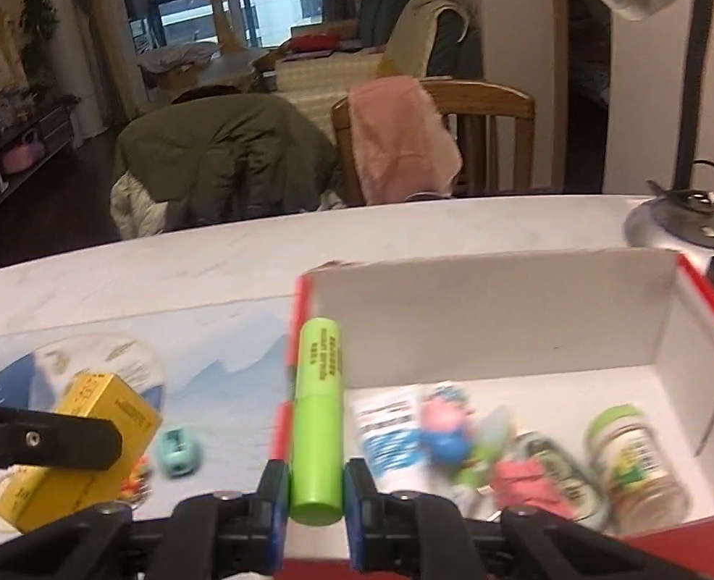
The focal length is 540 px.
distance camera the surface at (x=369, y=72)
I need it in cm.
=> About 257 cm from the camera.
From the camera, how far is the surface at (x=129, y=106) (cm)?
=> Looks like 445 cm.
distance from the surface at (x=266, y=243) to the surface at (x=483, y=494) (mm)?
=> About 426 mm.
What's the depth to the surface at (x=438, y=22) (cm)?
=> About 191 cm.
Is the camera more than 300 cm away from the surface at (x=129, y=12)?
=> yes
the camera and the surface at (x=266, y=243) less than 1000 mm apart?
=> yes
